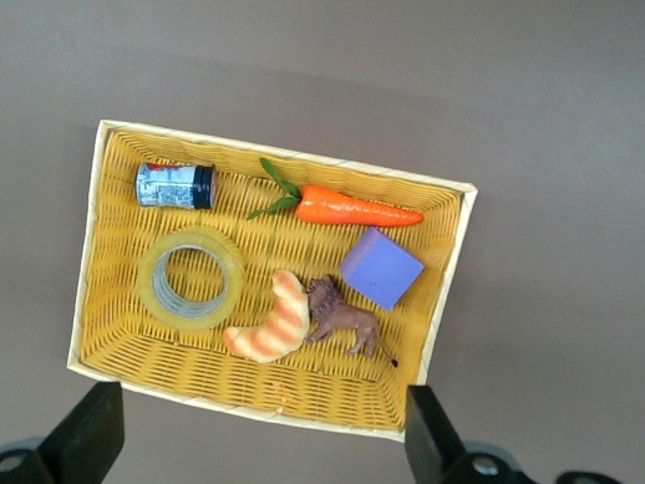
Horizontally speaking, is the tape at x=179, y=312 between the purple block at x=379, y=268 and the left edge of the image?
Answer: yes
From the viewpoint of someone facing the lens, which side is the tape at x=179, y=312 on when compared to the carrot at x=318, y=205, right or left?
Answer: right
